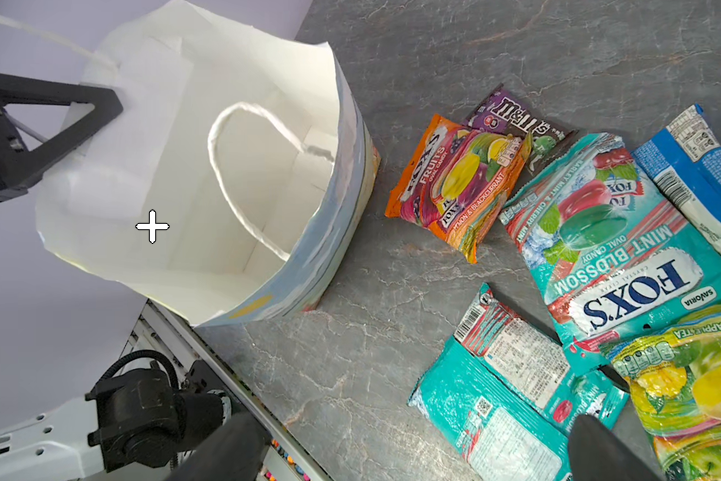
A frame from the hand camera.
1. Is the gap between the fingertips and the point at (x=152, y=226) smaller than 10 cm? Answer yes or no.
No.
